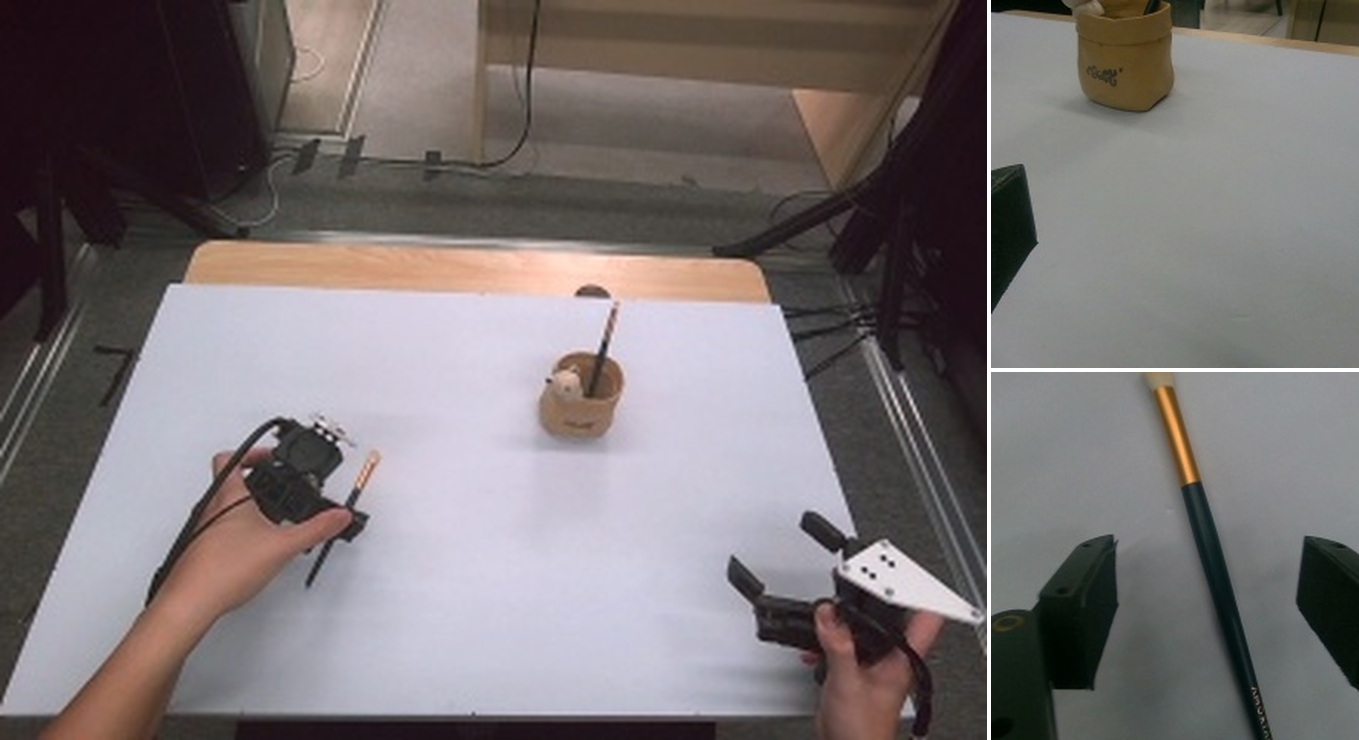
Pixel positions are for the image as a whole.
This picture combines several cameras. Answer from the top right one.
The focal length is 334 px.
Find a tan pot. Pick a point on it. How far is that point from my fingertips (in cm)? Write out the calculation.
Where the fingertips would meet: pixel (1200, 209), depth ≈ 11.2 cm
Tan pot: pixel (1125, 57), depth ≈ 25.9 cm
Forward = object depth - fingertip depth = 25.9 - 11.2 = 14.7 cm
Right of the fingertips ≈ -4.7 cm
Down from the fingertips ≈ -10.8 cm
Straight-line distance = sqrt(forward^2 + right^2 + down^2) = sqrt(14.7^2 + (-4.7)^2 + (-10.8)^2) = 18.8 cm
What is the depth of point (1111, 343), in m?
0.138
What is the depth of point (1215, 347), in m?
0.134
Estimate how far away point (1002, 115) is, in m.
0.298
